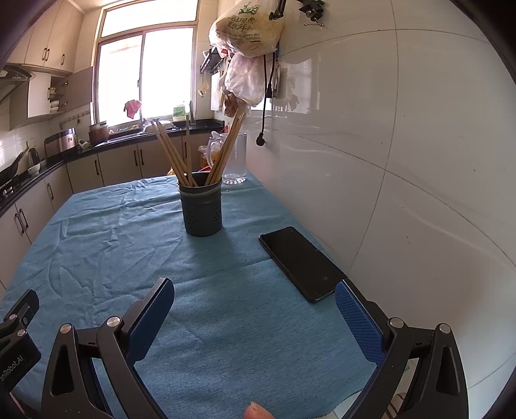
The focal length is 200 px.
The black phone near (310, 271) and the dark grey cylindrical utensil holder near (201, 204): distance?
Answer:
About 8 inches.
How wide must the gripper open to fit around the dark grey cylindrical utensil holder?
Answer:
About 3 inches.
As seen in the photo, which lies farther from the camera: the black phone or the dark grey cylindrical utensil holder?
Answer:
The dark grey cylindrical utensil holder.
